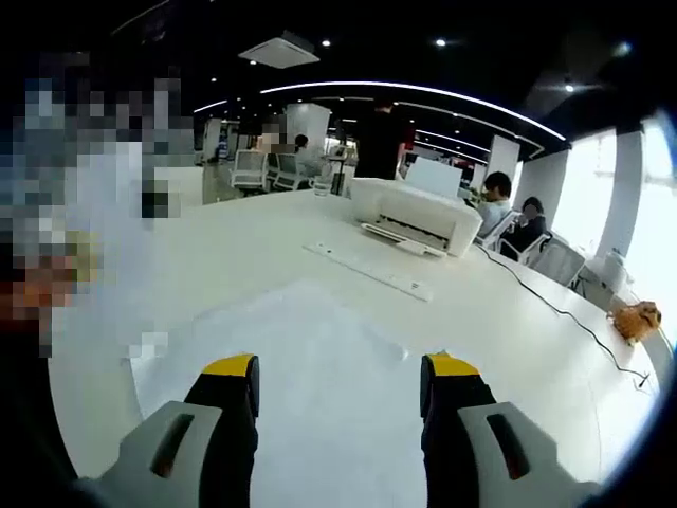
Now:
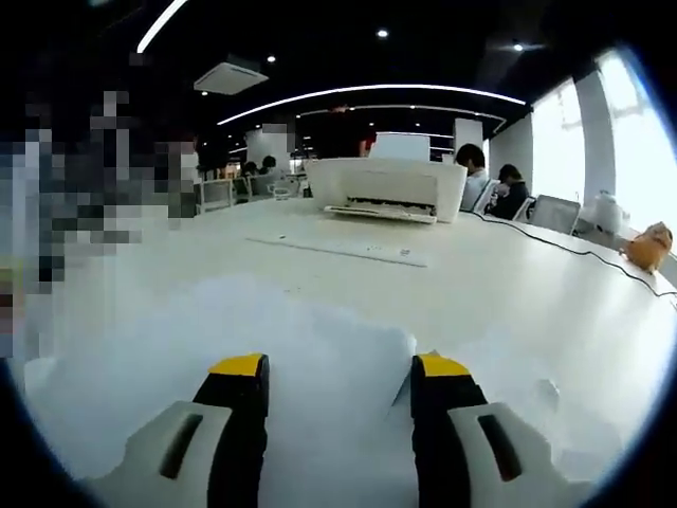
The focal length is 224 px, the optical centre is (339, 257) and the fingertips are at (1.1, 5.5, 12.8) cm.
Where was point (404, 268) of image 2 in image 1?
[412, 299]
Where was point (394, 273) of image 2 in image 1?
[403, 302]
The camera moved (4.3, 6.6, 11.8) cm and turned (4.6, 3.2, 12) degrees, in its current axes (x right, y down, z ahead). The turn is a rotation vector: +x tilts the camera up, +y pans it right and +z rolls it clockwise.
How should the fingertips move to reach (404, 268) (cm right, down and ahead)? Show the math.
Match in image 1: (412, 299)
Lens distortion: too large to triangulate
Estimated depth: about 25.4 cm
Right of the camera: about 7.7 cm
Down from the camera: about 1.3 cm
Offset = (right, down, depth) - fingertips = (7.7, 1.3, 25.4) - (1.1, 5.5, 12.8) = (6.6, -4.2, 12.6) cm
Would the fingertips close on that exact spot? no
